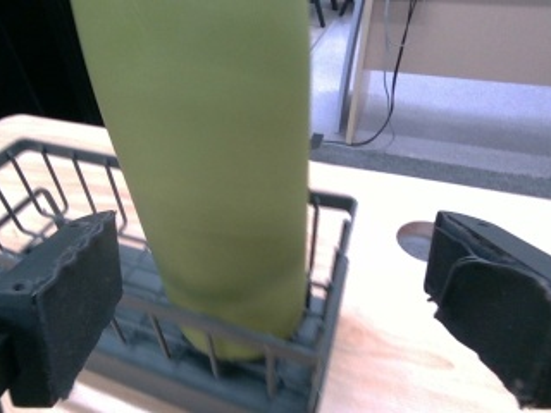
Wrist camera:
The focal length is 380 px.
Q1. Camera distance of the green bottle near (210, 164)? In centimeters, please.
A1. Approximately 11.0 centimeters

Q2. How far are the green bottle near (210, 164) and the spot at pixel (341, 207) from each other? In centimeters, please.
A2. Approximately 11.0 centimeters

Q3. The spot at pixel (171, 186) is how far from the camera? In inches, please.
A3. Approximately 4.6 inches

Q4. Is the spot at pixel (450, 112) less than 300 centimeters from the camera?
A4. Yes

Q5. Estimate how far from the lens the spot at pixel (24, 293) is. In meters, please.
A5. Approximately 0.058 meters

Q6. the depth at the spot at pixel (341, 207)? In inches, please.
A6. Approximately 8.1 inches

